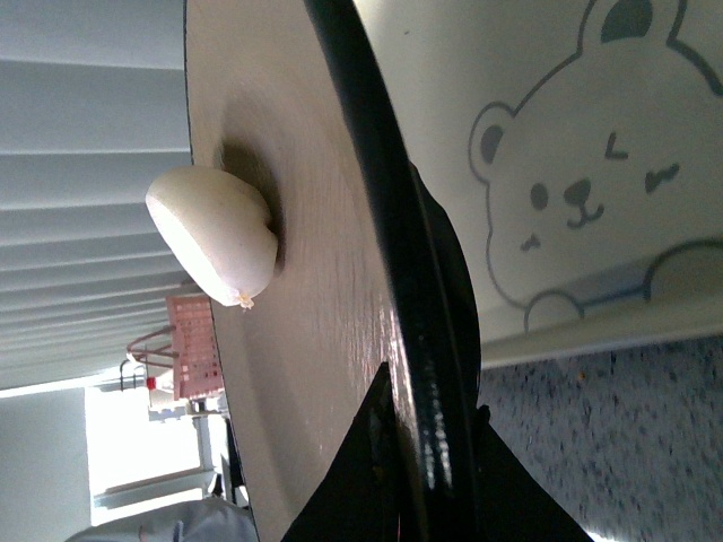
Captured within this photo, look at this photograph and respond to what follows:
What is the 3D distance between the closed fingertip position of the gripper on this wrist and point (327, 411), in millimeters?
57

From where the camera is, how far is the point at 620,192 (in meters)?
0.132

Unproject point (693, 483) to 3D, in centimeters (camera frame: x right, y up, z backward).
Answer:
(9.0, -5.7, -12.1)

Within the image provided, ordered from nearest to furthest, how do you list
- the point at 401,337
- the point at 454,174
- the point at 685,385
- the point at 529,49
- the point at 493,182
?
the point at 401,337
the point at 685,385
the point at 529,49
the point at 493,182
the point at 454,174

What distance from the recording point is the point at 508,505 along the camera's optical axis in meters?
0.063

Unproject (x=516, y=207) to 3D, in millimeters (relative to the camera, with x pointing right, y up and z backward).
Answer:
(60, 27, -174)

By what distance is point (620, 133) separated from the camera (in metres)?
0.130

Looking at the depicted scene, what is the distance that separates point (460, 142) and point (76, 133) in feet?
1.475

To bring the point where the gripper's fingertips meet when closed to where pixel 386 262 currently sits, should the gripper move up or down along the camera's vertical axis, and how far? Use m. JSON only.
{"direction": "up", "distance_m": 0.024}

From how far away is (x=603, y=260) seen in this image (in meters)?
0.139

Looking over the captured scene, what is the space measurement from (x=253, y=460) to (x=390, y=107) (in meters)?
0.211

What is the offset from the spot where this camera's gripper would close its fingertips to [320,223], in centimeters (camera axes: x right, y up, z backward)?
(-2.0, 3.8, -3.1)

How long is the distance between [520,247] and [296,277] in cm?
8.7

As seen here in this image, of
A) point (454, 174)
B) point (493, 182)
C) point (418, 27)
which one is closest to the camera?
point (493, 182)

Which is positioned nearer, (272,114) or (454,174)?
(272,114)

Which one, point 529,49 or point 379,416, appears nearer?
point 379,416

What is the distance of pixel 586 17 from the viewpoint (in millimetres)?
139

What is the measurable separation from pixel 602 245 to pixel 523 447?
3.71 inches

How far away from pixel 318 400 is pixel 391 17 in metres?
0.222

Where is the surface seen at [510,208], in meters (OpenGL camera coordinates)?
(0.059, 0.027, -0.179)

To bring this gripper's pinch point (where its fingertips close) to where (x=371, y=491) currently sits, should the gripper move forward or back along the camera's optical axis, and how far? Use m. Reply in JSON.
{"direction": "back", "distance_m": 0.037}

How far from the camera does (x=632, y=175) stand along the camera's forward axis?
5.04 inches

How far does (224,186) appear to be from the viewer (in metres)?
0.160

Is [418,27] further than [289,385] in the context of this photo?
Yes

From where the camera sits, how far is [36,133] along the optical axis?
46.1 centimetres

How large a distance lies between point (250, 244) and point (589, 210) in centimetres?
11.4

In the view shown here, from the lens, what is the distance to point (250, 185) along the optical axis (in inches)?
6.74
